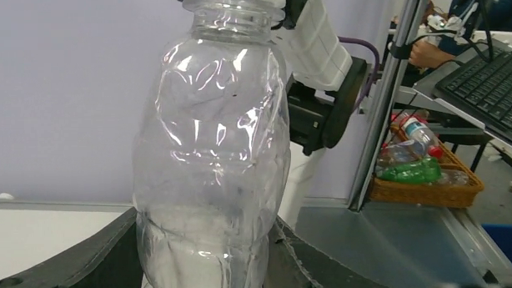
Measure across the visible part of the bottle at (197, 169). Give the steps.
Actual size ≈ 4.6 cm
Edge pixels: (133, 169), (287, 171)
Apparent size = sqrt((287 - 133)^2 + (171 - 169)^2) = 154 px
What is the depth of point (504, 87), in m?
0.59
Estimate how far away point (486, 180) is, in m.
2.36
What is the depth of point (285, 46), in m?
0.39
